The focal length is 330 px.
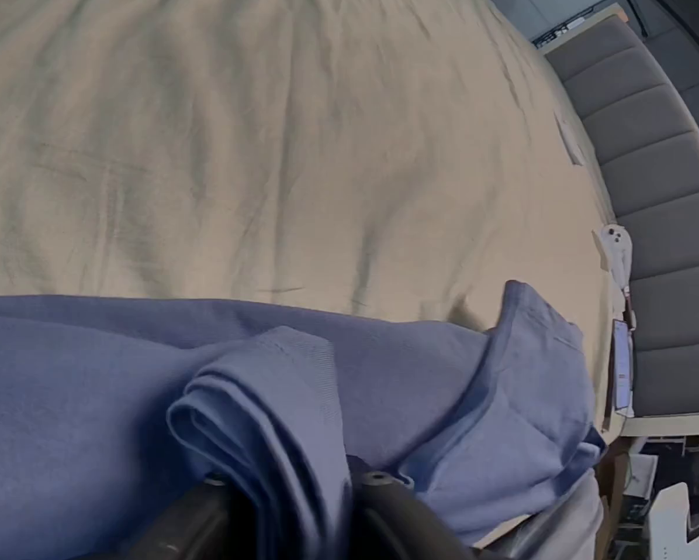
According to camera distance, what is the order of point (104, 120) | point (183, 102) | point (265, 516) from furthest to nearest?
point (183, 102)
point (104, 120)
point (265, 516)

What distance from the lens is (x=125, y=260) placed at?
0.098 meters

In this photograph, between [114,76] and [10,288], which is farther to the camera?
[114,76]

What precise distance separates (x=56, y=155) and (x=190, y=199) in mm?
58

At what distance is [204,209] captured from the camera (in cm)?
11.8

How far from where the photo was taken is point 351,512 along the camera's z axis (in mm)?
74

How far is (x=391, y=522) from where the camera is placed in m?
0.062

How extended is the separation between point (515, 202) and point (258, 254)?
26.3 centimetres

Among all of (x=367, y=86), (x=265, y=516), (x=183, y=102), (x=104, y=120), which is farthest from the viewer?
(x=367, y=86)

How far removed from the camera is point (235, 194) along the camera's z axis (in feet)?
0.419

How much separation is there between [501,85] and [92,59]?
0.473 meters

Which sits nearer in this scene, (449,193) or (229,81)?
(229,81)

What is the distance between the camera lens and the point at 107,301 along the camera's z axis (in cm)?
9.3

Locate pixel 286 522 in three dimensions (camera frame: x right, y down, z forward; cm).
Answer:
(-1.5, 6.3, 7.0)

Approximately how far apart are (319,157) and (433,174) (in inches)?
3.60

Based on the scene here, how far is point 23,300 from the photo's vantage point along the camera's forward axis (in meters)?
0.075

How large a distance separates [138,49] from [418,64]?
0.230 m

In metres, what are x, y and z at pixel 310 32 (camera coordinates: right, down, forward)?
(-0.019, -0.167, 0.185)

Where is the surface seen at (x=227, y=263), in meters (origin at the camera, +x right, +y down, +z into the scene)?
(-0.046, -0.007, 0.121)

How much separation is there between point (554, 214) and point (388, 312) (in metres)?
0.326

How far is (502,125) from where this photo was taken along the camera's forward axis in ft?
1.104

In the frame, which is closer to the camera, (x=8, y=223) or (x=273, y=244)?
(x=8, y=223)

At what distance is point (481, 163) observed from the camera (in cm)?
26.8
